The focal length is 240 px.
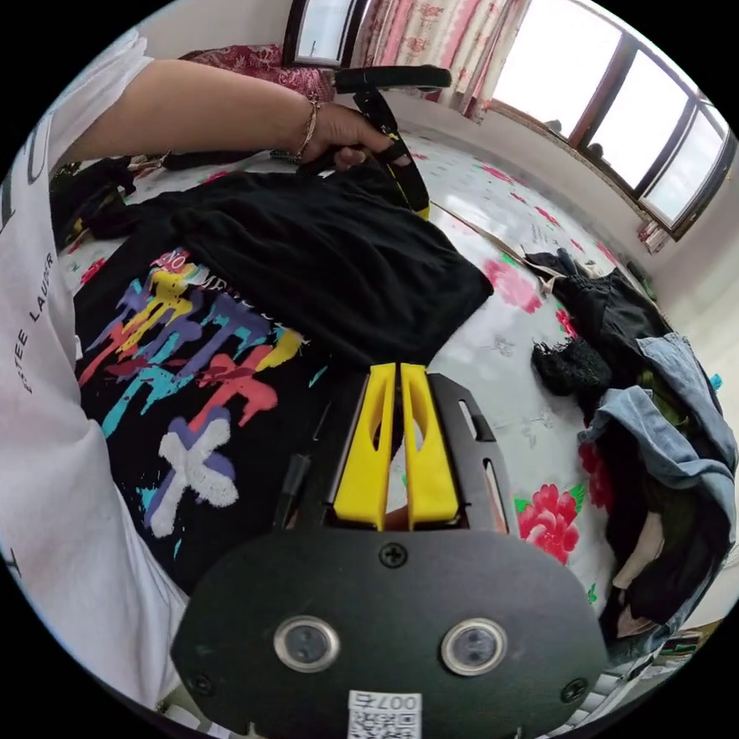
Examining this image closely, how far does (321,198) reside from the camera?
458mm

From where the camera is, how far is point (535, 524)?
0.808ft

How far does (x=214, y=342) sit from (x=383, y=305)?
239mm

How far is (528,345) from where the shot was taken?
1.281ft

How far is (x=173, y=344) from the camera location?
0.264m

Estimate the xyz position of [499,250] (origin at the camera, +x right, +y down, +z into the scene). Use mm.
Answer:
(349, -324, 533)

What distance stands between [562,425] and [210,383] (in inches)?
21.62

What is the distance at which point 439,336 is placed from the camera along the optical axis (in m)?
0.312

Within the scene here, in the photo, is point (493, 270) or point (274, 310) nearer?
point (274, 310)

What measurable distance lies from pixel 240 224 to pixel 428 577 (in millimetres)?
502

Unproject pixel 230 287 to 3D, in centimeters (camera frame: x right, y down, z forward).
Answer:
(-21.2, -12.4, 31.1)

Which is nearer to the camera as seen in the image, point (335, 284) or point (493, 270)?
point (335, 284)

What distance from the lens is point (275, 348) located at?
289 mm

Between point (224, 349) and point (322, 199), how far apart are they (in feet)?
1.358

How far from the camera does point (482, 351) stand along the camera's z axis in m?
0.361

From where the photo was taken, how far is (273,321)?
302 millimetres

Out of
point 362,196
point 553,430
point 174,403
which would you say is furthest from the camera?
point 362,196

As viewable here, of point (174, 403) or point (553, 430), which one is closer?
point (174, 403)

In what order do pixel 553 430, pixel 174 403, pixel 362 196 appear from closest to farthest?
pixel 174 403
pixel 553 430
pixel 362 196

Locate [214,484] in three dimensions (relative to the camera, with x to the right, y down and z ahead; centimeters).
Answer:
(-16.5, 11.9, 20.1)

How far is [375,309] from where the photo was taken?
0.315 meters

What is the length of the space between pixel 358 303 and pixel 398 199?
352mm

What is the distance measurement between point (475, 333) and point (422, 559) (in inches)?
15.27
